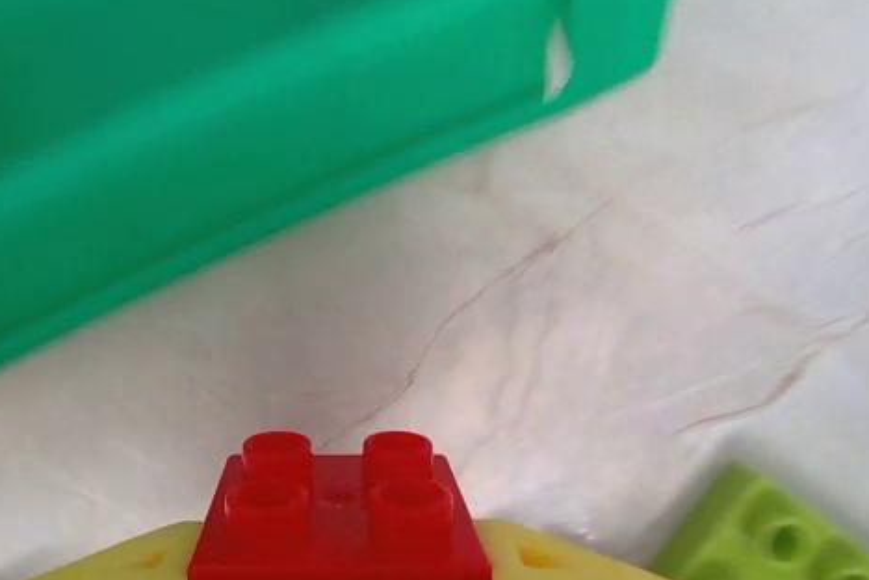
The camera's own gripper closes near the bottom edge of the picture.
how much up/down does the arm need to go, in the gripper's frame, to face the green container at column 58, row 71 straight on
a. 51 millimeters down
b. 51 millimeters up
b.

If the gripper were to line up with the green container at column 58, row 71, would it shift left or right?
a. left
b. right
a.

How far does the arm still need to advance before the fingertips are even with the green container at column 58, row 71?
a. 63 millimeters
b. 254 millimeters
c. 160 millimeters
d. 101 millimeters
a.

